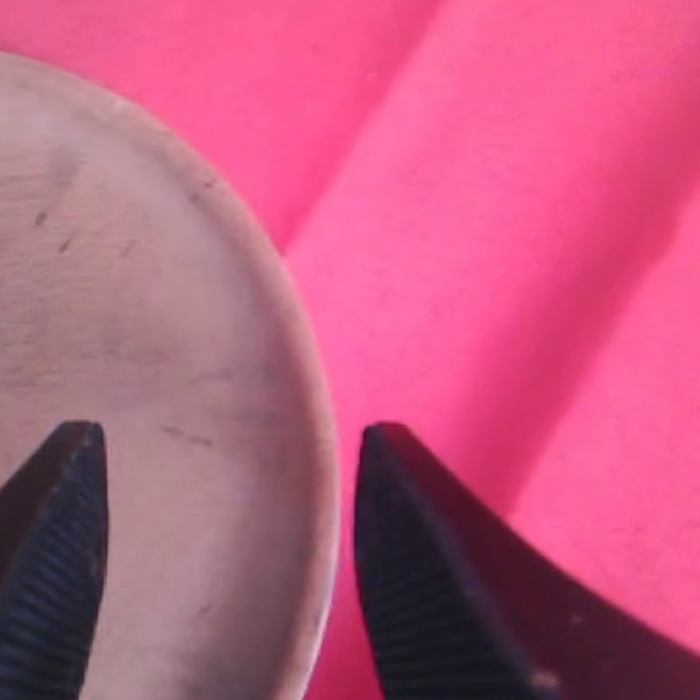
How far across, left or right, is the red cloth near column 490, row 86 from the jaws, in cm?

5.0 right

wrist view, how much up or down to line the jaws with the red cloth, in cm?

4.3 up

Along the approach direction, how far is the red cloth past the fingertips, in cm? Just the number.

6.6

